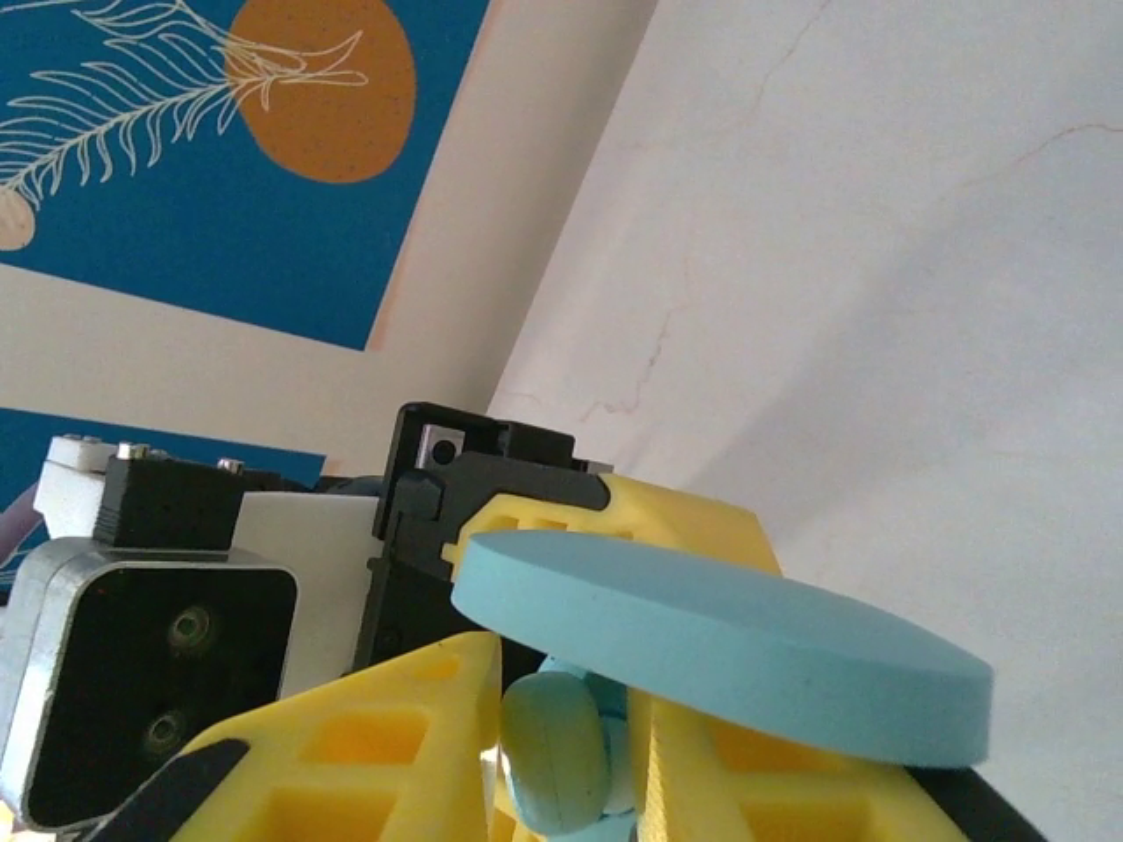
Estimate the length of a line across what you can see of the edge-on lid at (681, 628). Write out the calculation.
True size ≈ 5.4 cm
Endpoints: (462, 564), (991, 718)
Apparent size = √((991 − 462)² + (718 − 564)²) = 551 px
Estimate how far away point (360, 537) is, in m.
0.159
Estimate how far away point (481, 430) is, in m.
0.173
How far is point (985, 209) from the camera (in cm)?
37.1
